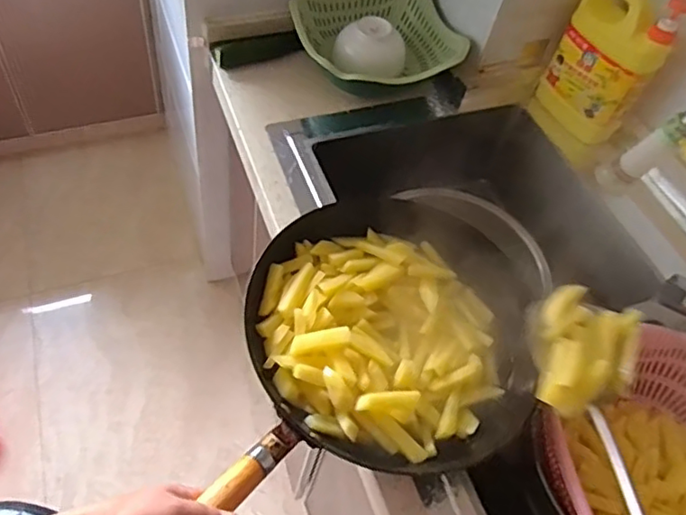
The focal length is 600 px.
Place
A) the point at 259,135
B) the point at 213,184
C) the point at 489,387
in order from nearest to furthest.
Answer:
the point at 489,387, the point at 259,135, the point at 213,184

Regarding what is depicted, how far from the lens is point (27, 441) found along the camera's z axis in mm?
1302

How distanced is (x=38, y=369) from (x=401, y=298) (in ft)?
3.453

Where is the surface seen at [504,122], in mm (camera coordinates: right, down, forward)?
(266, -228, 1011)

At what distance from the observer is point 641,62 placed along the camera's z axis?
846mm

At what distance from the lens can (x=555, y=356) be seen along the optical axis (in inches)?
22.45

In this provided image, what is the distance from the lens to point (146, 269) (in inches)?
62.78

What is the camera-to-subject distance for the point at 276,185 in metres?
0.838

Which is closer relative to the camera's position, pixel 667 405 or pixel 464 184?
pixel 667 405

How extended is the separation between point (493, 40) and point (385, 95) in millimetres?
184

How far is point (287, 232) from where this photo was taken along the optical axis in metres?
0.693

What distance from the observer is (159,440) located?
1.325 meters

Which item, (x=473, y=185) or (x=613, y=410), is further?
(x=473, y=185)

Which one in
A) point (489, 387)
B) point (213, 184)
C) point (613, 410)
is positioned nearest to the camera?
point (489, 387)

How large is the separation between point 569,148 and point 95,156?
1351mm

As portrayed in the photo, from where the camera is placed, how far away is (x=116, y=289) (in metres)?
1.548

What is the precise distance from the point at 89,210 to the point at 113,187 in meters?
0.103

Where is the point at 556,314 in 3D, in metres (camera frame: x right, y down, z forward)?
(0.197, 0.051, 0.586)

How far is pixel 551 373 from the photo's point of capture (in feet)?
1.839

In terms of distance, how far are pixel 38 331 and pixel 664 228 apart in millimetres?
1337

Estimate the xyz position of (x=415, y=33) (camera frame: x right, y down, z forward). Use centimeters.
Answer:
(12.1, -38.1, 100.3)

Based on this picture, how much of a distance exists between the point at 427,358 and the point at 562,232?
49.1 cm

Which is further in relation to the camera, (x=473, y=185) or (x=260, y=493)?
(x=260, y=493)
